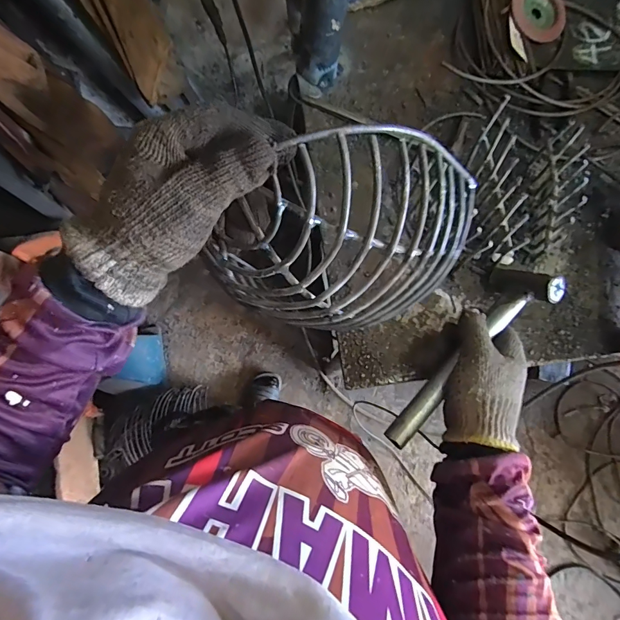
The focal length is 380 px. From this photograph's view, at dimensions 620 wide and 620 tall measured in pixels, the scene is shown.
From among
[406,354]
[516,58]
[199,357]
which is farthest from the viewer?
[199,357]

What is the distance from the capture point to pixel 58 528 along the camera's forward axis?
0.176m

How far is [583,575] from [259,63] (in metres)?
1.828

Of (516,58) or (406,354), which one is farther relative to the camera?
(516,58)

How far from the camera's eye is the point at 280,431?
0.332m

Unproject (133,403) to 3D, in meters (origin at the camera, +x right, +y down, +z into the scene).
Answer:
(-0.562, 0.299, 1.225)

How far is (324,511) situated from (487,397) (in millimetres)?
184

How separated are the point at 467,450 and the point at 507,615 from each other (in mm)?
119

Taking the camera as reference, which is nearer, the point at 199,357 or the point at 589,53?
the point at 589,53

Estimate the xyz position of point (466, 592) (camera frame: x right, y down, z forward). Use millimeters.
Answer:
(126, 227, 314)

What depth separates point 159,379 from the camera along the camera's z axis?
1.254 metres

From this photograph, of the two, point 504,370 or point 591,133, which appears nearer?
point 504,370

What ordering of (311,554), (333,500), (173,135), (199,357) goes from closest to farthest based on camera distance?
(173,135), (311,554), (333,500), (199,357)

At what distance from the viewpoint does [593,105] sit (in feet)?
1.647

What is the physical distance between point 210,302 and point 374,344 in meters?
1.024

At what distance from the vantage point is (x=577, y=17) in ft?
1.748

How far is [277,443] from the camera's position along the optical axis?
0.315 metres

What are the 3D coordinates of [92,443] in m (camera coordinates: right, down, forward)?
(-0.652, 0.399, 1.151)

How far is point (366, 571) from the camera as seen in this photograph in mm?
246

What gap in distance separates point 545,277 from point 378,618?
343 mm

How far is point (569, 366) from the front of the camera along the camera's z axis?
3.951 ft

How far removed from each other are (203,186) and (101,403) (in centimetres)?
119.1

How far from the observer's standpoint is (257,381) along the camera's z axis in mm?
1306
